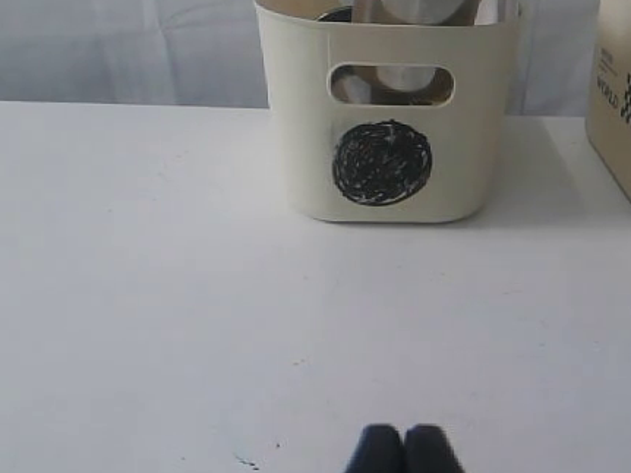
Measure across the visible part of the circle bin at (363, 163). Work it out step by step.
Physical span ~ 15.4 cm
Edges: (270, 94), (507, 94)
Span in pixels = 507 - 270 = 237 px
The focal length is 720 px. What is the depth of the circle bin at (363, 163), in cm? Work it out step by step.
Depth = focal length * physical span / span in pixels = 720 * 15.4 / 237 = 46.8 cm
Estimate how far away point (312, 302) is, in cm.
43.7
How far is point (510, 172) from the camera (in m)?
0.60
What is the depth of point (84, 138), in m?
0.62
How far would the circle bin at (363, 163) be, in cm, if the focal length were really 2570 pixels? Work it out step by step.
Depth = focal length * physical span / span in pixels = 2570 * 15.4 / 237 = 167.0 cm
